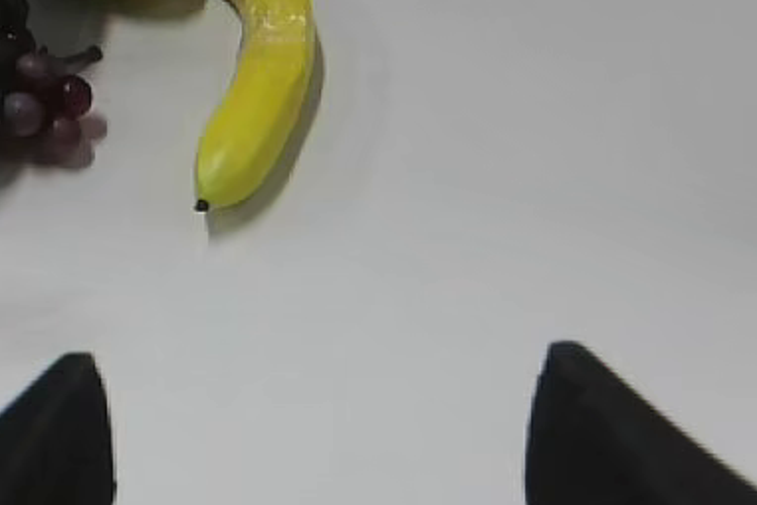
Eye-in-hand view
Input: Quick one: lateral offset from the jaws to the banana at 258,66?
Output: From here, 1.0 in left.
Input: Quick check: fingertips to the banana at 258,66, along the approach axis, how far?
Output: Approximately 12.7 in.
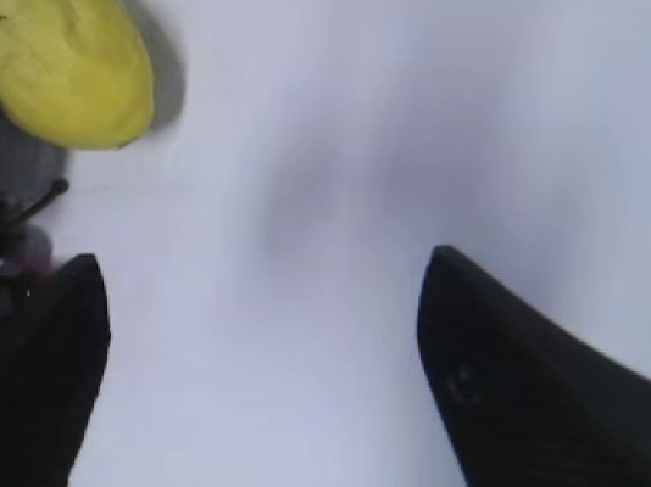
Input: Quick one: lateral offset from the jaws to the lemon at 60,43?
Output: From here, 2.6 in left.
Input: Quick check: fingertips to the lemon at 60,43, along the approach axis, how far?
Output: Approximately 3.9 in.
